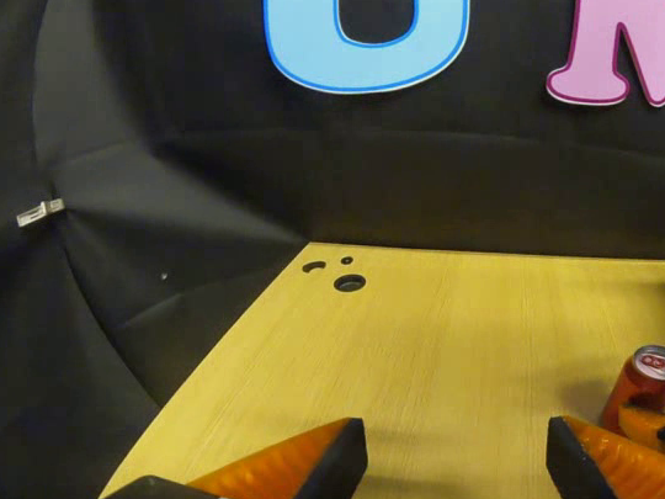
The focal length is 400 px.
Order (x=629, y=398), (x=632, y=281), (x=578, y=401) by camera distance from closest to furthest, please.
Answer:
(x=629, y=398), (x=578, y=401), (x=632, y=281)

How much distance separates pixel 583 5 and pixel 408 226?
483 millimetres

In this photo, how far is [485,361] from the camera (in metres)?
0.444

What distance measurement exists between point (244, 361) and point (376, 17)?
55.3 cm

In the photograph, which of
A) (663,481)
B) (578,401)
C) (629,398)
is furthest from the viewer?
(578,401)

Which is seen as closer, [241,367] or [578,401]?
[578,401]

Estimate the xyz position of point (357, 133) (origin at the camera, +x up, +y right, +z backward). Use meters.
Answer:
(0.197, 0.030, -0.573)

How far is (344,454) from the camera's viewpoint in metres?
0.130

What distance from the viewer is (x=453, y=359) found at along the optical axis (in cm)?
46.0

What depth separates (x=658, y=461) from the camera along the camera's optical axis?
0.076 m

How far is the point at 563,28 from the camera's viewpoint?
0.375 m

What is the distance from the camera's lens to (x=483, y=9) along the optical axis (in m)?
0.400

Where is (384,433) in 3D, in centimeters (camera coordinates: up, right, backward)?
(-22.2, 4.3, -37.9)

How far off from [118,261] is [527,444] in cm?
74.7

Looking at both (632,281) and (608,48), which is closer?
(608,48)

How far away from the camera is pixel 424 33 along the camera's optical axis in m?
0.444

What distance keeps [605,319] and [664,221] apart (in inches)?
9.01

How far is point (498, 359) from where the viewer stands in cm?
44.3

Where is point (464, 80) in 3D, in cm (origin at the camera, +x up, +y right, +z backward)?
(26.3, 16.4, -46.9)

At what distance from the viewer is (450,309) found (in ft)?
1.809

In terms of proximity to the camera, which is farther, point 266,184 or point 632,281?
point 266,184

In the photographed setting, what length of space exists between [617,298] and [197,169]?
30.10 inches

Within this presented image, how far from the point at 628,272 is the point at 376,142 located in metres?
0.492
